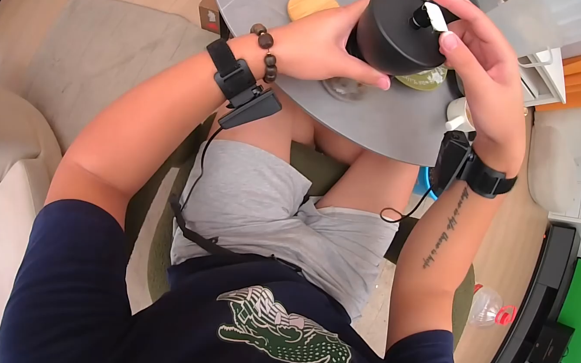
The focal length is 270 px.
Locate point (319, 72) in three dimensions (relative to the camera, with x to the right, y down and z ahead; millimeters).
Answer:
(29, -112, 256)

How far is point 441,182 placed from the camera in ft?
0.917

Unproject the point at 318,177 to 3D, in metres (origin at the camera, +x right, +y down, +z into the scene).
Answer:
(0.069, -0.009, 0.649)

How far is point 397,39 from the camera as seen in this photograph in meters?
0.196

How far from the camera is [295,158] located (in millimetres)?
671

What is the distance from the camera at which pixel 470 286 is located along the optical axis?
468 mm

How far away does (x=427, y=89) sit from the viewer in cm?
37.3

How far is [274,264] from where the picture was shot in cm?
46.7

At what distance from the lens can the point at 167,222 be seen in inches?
22.13

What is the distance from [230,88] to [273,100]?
0.053 m

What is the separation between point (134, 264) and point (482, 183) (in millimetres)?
1070

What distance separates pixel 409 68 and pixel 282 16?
22.0 centimetres

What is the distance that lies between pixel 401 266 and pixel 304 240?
0.209 metres

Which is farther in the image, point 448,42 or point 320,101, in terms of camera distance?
point 320,101

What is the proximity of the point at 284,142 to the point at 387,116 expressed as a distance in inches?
9.13

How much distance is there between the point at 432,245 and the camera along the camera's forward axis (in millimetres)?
304

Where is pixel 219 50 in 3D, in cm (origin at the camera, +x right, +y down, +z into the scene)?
(-7.0, -12.9, 23.4)

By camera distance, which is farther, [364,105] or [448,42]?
[364,105]

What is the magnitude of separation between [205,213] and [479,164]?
0.444m

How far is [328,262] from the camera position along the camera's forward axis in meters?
0.522
